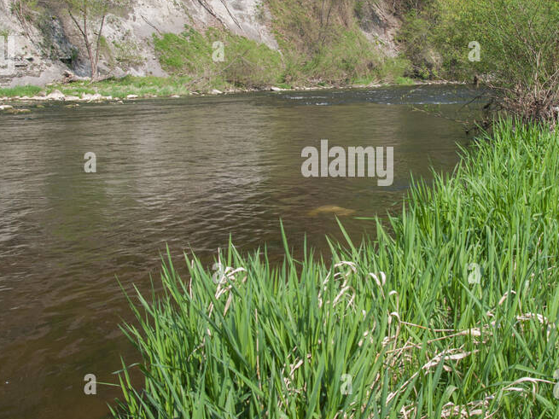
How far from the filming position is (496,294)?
3397mm

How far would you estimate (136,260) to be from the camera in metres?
6.93

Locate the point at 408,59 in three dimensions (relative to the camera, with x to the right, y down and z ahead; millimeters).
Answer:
(9877, -11461, 45979)

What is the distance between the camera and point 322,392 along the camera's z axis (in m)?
2.72

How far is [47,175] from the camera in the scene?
11.7 metres

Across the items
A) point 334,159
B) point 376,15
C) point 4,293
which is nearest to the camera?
point 4,293

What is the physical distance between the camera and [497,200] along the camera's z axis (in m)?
5.20

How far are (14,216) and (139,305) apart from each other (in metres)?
4.07

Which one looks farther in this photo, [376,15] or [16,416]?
[376,15]

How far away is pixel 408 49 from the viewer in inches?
1883

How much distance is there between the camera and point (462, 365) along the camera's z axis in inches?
118

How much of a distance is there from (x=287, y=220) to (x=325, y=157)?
523cm

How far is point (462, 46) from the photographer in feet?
53.8

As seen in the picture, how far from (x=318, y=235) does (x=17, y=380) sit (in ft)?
13.0

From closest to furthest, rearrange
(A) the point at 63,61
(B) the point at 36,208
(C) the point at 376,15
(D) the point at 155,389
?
(D) the point at 155,389
(B) the point at 36,208
(A) the point at 63,61
(C) the point at 376,15

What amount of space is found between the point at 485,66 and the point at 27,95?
857 inches

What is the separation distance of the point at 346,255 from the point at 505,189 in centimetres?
191

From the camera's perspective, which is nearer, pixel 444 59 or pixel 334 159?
pixel 334 159

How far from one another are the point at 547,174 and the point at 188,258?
13.1 feet

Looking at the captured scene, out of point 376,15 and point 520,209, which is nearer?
point 520,209

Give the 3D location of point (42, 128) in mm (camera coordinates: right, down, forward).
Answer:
(-6660, -2309, 18309)

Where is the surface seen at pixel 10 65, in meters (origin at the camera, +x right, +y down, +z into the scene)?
(-12.34, -6.71, 30.06)

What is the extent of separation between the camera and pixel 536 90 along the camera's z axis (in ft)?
39.5
